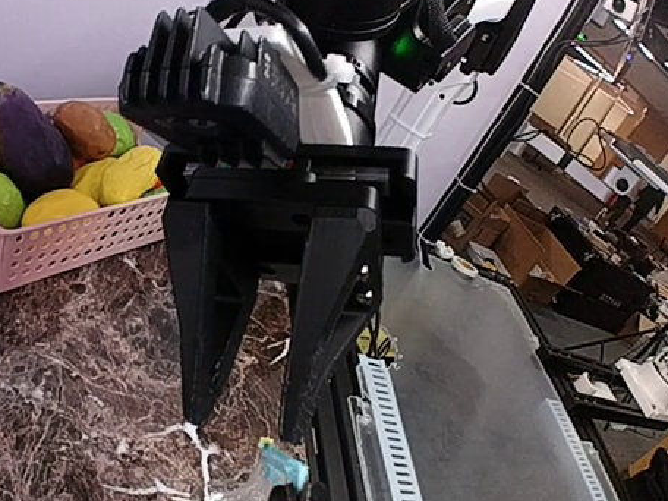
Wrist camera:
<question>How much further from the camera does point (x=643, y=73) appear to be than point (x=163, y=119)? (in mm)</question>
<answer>4274 millimeters.</answer>
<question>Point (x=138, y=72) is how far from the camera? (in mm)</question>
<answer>103 millimeters.</answer>
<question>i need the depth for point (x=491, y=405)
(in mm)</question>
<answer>657 millimeters.</answer>
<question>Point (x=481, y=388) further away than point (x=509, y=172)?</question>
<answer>No.</answer>
